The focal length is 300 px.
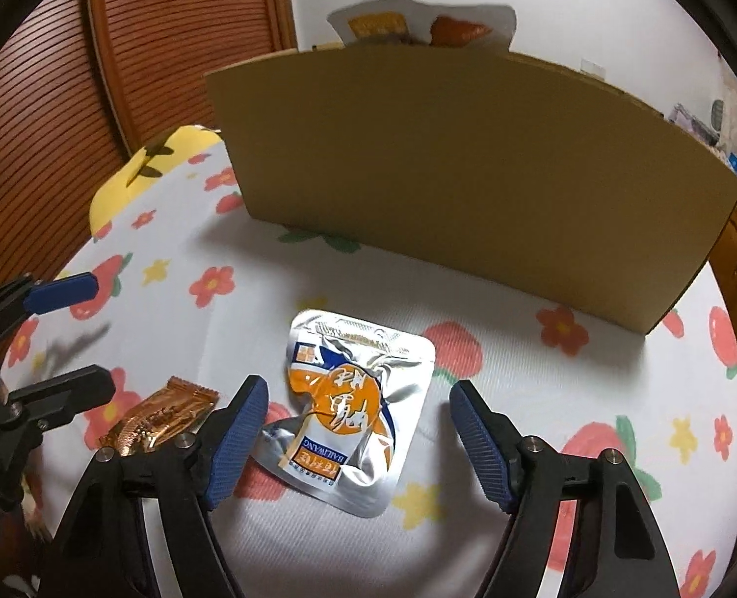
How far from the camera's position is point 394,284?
6.68 inches

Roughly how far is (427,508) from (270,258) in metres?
0.17

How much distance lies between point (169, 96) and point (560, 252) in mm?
915

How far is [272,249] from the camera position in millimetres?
195

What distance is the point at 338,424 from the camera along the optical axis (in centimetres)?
10.6

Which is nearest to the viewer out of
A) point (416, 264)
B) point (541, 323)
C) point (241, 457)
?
point (241, 457)

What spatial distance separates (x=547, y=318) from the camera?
14.9cm

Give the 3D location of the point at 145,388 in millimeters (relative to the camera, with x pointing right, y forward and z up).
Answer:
(-123, 129, -50)

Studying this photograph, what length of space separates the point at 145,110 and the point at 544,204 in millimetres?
864

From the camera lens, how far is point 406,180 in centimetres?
14.1

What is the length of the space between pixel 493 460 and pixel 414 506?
43 mm

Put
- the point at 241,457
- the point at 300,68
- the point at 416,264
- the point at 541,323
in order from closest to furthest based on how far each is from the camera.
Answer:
the point at 241,457, the point at 300,68, the point at 541,323, the point at 416,264

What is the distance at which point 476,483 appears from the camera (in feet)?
0.33

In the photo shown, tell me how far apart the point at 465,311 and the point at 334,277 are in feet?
0.25

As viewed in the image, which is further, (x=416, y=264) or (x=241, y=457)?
(x=416, y=264)

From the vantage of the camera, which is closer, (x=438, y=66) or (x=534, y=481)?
(x=534, y=481)

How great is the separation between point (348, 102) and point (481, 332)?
0.424 feet

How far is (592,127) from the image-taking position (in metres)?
0.08

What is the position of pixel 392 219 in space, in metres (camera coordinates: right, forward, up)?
(0.013, 0.165, 0.044)

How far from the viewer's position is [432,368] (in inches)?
5.22

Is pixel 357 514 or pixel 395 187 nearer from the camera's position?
pixel 357 514

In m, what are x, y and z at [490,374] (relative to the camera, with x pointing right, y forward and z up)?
(0.058, 0.131, -0.035)

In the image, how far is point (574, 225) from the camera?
0.11 meters
